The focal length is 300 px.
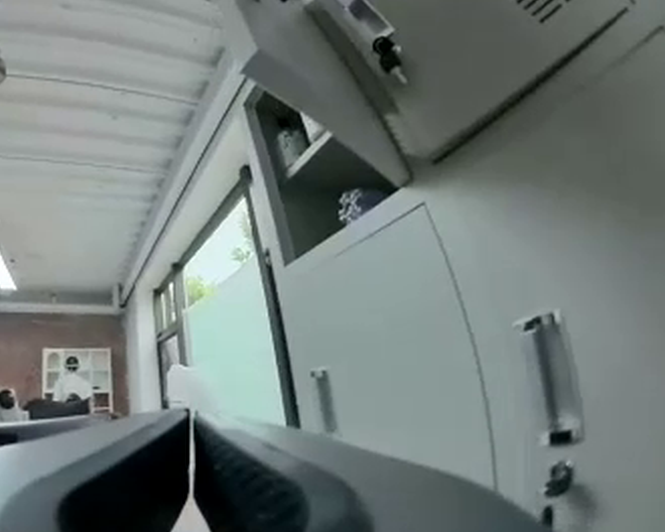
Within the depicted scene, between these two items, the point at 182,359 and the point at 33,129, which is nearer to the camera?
the point at 33,129

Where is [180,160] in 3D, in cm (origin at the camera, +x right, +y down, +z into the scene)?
(-104.1, -78.5, 193.9)

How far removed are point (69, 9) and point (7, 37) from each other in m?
0.381

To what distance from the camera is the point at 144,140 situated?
5.771ft

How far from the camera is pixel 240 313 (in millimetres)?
2084

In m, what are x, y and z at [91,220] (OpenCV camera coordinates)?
(-2.248, -0.461, 2.282)

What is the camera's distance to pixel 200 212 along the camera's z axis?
233.2 cm

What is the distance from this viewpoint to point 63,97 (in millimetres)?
1171

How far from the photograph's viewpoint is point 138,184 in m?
2.135

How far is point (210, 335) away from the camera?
243.4cm

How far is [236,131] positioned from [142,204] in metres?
1.384

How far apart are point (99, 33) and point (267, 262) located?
155.6cm

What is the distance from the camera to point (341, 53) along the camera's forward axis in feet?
1.392

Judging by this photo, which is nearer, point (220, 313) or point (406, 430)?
point (406, 430)

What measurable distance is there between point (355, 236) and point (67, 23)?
173.0 centimetres

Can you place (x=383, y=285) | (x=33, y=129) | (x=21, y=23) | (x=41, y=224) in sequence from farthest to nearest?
(x=41, y=224) → (x=33, y=129) → (x=21, y=23) → (x=383, y=285)

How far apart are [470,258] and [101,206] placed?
290.0 centimetres

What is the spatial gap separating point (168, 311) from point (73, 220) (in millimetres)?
1642

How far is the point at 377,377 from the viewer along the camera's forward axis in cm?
37.8

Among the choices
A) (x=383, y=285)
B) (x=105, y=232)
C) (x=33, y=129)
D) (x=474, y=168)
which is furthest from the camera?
(x=105, y=232)

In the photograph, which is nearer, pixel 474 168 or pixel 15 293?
pixel 474 168

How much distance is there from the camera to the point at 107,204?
2.182m

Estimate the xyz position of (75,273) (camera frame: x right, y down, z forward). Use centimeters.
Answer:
(-332.1, 10.2, 305.9)
